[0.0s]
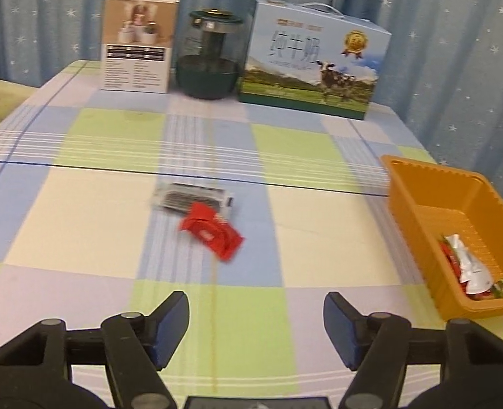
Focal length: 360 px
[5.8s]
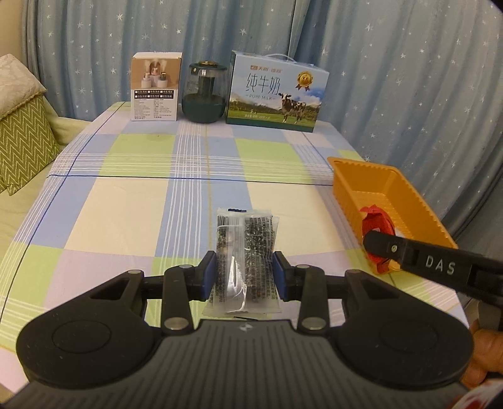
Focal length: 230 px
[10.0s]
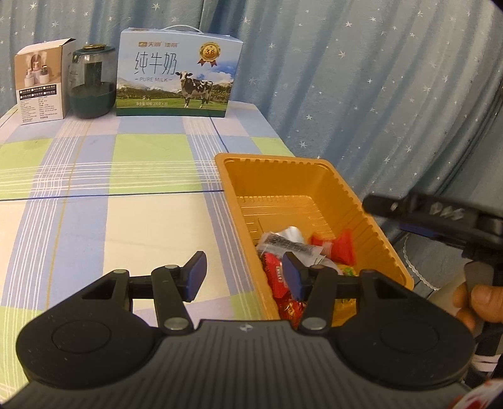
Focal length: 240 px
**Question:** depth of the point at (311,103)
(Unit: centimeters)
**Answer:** 74.4 centimeters

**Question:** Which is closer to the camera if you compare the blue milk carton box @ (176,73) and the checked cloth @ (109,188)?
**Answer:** the checked cloth

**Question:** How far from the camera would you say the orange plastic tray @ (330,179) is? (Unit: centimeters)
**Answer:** 39.3 centimeters

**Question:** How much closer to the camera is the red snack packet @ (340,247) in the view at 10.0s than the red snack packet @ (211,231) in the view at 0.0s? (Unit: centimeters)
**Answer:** 10.7 centimeters

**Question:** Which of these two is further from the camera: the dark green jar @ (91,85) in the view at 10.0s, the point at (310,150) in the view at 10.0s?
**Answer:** the point at (310,150) in the view at 10.0s

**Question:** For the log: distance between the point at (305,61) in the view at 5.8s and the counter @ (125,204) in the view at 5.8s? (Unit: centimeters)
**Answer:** 79.0 centimeters

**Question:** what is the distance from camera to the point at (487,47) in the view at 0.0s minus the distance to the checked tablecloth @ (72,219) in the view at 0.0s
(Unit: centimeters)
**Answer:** 36.5 centimeters

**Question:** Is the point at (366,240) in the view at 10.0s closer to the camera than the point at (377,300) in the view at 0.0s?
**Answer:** yes

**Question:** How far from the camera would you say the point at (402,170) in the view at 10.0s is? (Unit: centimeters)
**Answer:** 88.2 centimeters

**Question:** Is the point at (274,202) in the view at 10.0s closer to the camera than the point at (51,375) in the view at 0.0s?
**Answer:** no

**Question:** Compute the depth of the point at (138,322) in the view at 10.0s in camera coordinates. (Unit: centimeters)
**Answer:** 5.7 centimeters

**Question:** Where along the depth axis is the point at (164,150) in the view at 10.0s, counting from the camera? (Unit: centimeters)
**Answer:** 40.8 centimeters

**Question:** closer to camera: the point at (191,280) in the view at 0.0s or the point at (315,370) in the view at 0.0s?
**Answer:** the point at (315,370) in the view at 0.0s

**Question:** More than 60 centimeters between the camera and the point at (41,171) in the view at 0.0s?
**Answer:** no

